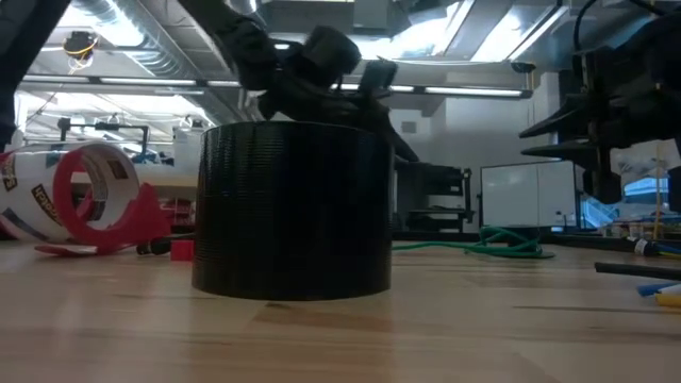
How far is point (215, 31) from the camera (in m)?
0.433
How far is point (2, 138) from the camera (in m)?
0.403
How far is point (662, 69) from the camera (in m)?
0.399
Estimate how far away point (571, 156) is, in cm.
40.9
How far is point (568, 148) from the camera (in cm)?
41.7
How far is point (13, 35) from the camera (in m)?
0.381
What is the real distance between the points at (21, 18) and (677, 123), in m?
0.730
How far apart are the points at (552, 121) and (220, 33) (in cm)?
41.4
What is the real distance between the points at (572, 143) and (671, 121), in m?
0.092
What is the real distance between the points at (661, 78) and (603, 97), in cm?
10.0
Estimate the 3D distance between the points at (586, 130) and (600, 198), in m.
0.096
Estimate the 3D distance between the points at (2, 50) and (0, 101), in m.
0.057
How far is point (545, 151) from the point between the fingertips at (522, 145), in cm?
2.6
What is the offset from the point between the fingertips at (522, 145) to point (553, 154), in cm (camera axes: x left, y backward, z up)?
-2.8, 1.7, -1.4
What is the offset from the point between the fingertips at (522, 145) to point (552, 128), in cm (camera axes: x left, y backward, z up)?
-2.1, 2.6, 1.6
